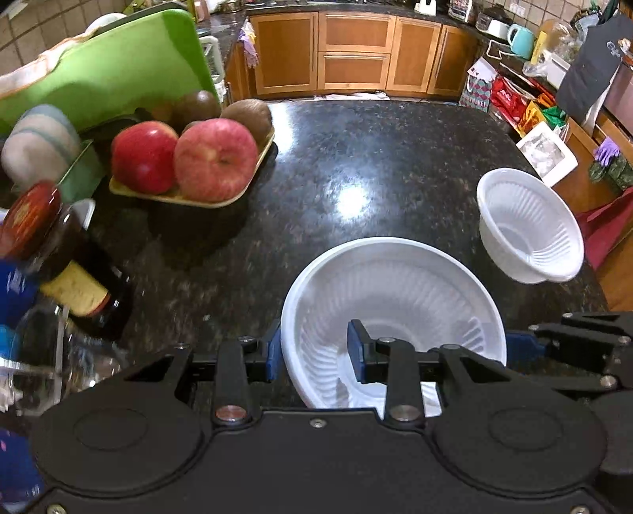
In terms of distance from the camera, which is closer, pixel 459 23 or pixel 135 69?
pixel 135 69

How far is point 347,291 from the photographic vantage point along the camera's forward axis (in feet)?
0.62

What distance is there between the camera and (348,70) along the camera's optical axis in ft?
7.00

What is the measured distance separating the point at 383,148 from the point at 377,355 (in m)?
0.31

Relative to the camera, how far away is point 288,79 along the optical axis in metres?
2.15

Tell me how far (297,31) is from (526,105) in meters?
1.72

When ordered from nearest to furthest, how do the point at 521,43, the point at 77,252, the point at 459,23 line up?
the point at 77,252
the point at 521,43
the point at 459,23

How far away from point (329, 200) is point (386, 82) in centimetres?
252.8

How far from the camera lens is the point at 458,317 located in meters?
0.17

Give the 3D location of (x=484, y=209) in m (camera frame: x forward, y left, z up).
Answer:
(0.226, -0.144, 0.042)

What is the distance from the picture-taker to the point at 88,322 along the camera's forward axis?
0.18 m

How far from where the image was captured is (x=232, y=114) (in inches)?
12.12

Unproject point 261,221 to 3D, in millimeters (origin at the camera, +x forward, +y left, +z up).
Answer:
(284, 57, 36)

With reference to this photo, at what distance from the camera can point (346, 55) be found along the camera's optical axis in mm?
1992

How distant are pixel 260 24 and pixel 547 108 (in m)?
2.02

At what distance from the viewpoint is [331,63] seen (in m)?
2.05

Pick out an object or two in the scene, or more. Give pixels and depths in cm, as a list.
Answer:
- black granite counter [356,158]: 33.6 cm
- green cutting board [99,71]: 26.8 cm
